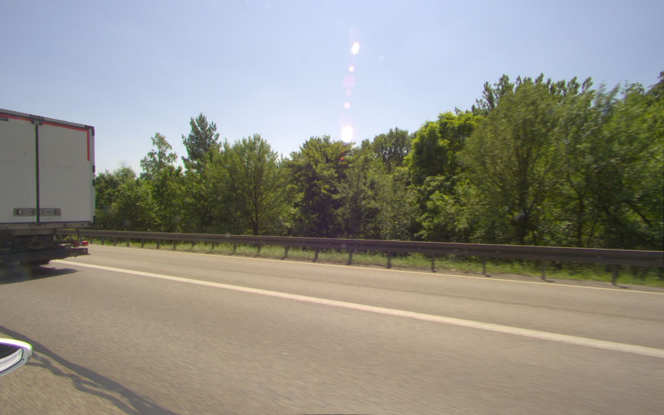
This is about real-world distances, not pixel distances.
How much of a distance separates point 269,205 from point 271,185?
12.2 ft

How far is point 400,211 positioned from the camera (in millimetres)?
19837

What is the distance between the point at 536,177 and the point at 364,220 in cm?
892

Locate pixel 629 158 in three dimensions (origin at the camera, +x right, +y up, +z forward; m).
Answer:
(10.04, 1.79, 11.46)

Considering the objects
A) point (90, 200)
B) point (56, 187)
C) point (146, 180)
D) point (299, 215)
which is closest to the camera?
point (56, 187)

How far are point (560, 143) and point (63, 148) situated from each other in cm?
1608

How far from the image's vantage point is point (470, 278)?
799cm

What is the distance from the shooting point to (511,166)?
13.0 m

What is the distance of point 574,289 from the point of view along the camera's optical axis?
692 centimetres

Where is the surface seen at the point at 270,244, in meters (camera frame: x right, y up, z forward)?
(-2.23, -1.08, 12.33)

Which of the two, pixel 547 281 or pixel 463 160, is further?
pixel 463 160

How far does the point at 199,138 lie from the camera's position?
2974 centimetres

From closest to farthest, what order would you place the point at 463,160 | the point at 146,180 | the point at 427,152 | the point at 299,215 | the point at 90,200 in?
1. the point at 90,200
2. the point at 463,160
3. the point at 427,152
4. the point at 299,215
5. the point at 146,180

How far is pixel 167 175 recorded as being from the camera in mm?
28805

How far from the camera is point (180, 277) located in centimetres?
835

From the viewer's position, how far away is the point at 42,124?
8.29 m

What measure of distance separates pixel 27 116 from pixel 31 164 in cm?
108

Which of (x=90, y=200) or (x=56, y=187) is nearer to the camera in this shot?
(x=56, y=187)

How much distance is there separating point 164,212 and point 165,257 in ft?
58.4

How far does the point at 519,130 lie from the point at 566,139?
3.12 meters

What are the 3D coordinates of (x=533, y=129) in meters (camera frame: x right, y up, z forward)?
(7.10, 2.86, 11.99)

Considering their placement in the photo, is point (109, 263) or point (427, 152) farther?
point (427, 152)

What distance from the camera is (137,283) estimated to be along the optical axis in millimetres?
7678
